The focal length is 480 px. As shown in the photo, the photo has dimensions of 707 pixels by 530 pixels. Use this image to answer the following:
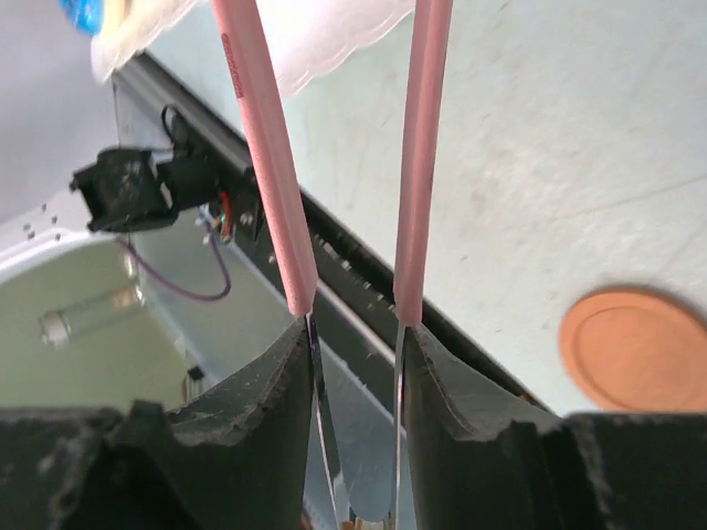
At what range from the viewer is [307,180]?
0.46m

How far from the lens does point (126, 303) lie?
41.23 inches

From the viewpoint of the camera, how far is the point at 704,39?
21.0 cm

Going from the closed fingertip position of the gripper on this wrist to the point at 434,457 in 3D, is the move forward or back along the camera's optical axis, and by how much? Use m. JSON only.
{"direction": "back", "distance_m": 0.068}

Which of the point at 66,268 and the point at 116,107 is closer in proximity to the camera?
the point at 116,107

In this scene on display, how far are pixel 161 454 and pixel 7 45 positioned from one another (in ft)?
2.68

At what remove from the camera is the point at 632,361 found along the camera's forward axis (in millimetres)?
280

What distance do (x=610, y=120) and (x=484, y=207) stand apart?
97 mm

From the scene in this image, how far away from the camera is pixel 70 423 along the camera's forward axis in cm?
3.4

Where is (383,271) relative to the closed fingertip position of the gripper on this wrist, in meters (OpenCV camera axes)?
(0.027, -0.013, 0.285)

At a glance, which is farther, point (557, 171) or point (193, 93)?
point (193, 93)

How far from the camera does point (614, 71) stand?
240mm

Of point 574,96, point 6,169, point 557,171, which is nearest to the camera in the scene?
point 574,96

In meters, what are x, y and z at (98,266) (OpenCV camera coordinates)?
(-0.561, 0.004, 1.048)

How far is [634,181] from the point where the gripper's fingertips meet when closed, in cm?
19.1

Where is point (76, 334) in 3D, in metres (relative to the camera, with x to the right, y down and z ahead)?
(-0.572, 0.143, 0.982)

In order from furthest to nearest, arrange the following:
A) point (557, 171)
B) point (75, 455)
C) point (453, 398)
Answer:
point (557, 171) → point (453, 398) → point (75, 455)

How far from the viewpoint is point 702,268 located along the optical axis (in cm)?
24.1

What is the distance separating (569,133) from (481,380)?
0.734 ft

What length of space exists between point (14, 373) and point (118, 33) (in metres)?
1.22

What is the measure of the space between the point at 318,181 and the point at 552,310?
242 mm

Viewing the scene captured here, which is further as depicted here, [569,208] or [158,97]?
[158,97]

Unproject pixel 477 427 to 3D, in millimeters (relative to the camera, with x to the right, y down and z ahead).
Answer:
(17, 22, 63)

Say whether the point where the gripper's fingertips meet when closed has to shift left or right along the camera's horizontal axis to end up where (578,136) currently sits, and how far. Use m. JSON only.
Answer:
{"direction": "right", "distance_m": 0.126}

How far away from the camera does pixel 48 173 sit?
2.553 feet

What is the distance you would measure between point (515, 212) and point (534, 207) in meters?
0.01

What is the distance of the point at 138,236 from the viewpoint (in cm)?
92.5
